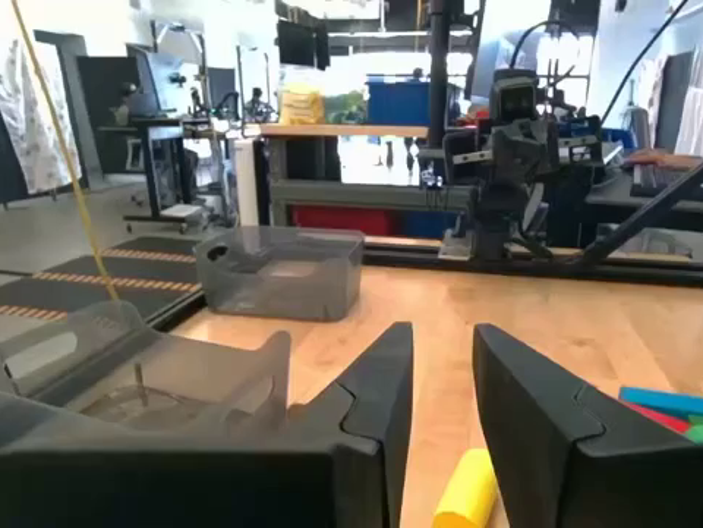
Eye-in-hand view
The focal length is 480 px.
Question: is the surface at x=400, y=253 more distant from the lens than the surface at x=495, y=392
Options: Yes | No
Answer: Yes

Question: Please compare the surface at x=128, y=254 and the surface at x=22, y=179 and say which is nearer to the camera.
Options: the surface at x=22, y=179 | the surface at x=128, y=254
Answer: the surface at x=128, y=254

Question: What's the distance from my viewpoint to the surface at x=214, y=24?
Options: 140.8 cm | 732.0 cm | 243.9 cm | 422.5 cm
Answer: 422.5 cm

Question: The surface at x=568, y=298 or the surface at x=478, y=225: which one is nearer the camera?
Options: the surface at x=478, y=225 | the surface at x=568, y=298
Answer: the surface at x=568, y=298

